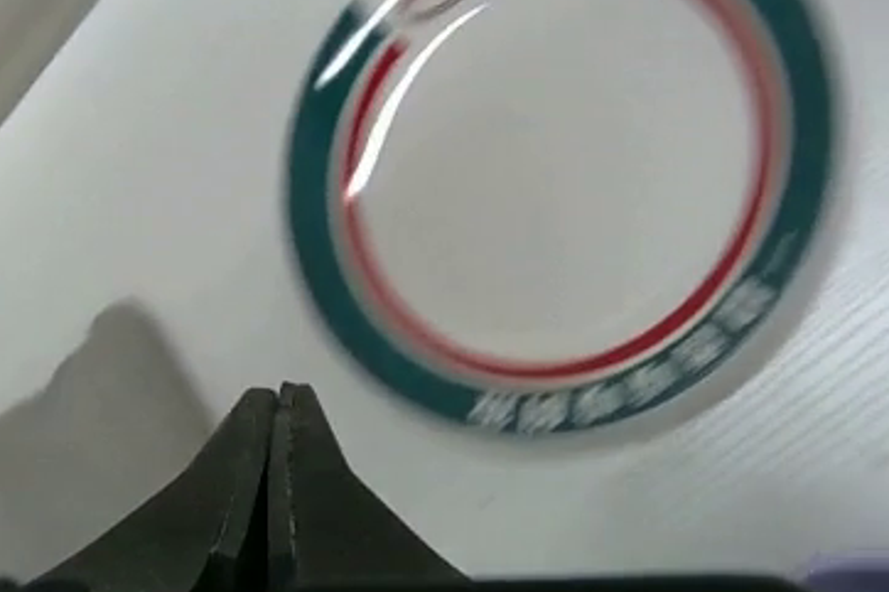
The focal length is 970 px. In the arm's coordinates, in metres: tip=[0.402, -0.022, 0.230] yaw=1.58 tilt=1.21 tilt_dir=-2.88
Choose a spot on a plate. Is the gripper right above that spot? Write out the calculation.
Plate: at (563, 146)
Where the gripper would land: (658, 471)
Gap right in the image: about -0.020 m
Gap up in the image: about 0.114 m
Image right, in the arm's axes = (cos(yaw), sin(yaw)) = (cos(1.58), sin(1.58)) = (-0.009, 1.000)
Image up, in the arm's axes = (-sin(yaw), cos(yaw)) = (-1.000, -0.009)
Move = gap right * image right + gap up * image up = -0.020 * (-0.009, 1.000) + 0.114 * (-1.000, -0.009) = (-0.114, -0.021) m
Target = tip + move = (0.402, -0.022) + (-0.114, -0.021) = (0.288, -0.043) m
Length of the move = sqrt((-0.114)^2 + (-0.021)^2) = 0.116 m
Lined up (within 0.02 m)? 0.116 >= 0.02, so no
